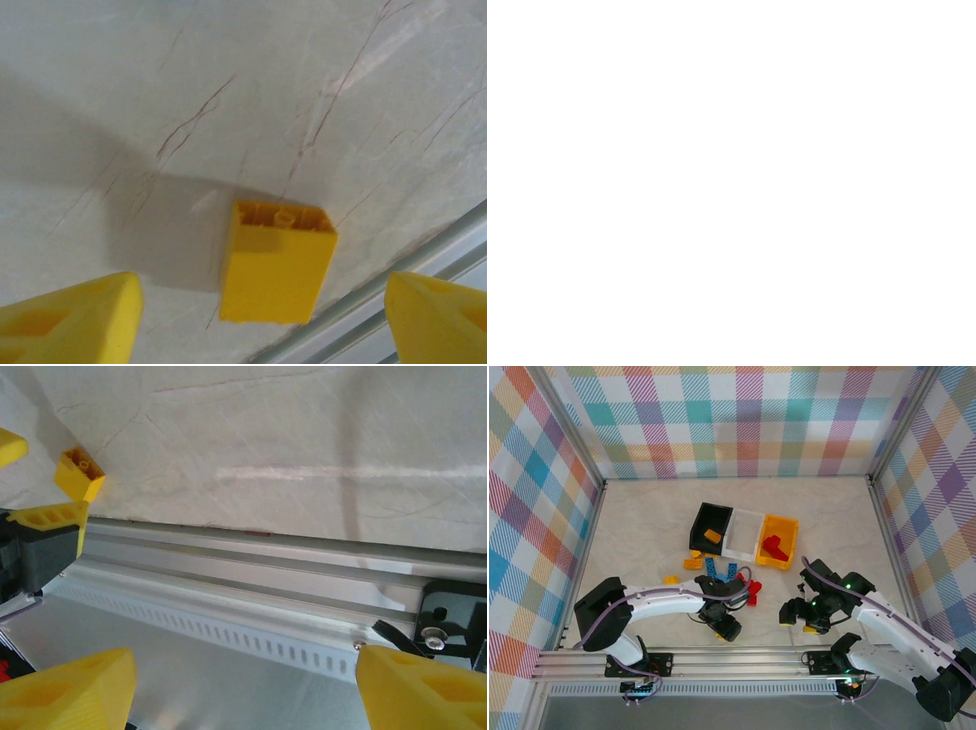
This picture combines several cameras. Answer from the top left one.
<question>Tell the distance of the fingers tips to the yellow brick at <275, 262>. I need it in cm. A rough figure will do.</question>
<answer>1 cm</answer>
